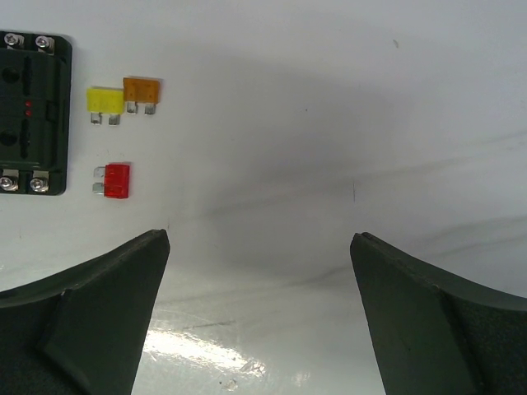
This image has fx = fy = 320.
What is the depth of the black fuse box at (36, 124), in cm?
16.8
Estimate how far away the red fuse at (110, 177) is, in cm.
16.9
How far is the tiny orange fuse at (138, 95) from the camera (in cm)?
17.4
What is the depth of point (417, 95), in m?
0.194
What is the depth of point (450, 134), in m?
0.197
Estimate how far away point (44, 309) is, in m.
0.066
